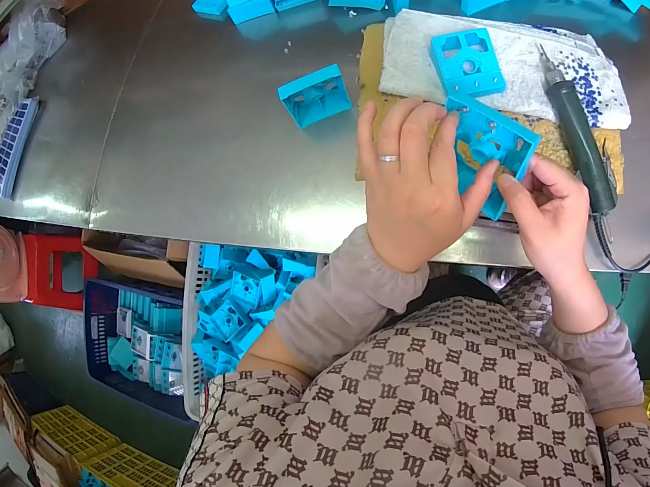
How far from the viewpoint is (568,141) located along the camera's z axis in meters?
0.355

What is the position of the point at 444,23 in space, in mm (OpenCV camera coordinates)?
(155, -317, 406)

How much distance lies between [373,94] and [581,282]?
0.342 metres

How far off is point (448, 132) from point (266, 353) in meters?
0.285

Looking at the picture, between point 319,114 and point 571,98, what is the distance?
0.351 m

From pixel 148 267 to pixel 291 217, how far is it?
0.951 metres

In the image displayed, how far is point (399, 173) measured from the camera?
9.68 inches

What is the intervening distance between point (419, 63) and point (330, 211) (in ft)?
0.772

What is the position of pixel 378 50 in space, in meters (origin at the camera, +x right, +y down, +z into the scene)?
(0.063, -0.275, 0.438)

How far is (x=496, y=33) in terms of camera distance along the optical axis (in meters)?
0.388

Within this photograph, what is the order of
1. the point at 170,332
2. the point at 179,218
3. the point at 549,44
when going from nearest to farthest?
the point at 549,44
the point at 179,218
the point at 170,332

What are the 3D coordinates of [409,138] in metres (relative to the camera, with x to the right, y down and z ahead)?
(0.057, -0.073, 0.229)

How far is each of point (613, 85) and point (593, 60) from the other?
0.051 m

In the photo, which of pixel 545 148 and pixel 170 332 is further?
pixel 170 332

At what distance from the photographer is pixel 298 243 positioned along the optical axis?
47.4cm

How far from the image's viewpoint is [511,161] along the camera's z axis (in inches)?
10.25

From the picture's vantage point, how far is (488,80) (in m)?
0.374

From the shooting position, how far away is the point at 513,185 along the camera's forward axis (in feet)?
0.777

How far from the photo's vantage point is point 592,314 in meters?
0.245

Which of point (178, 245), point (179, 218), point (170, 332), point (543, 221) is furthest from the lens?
point (170, 332)

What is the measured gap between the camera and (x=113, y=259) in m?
1.305
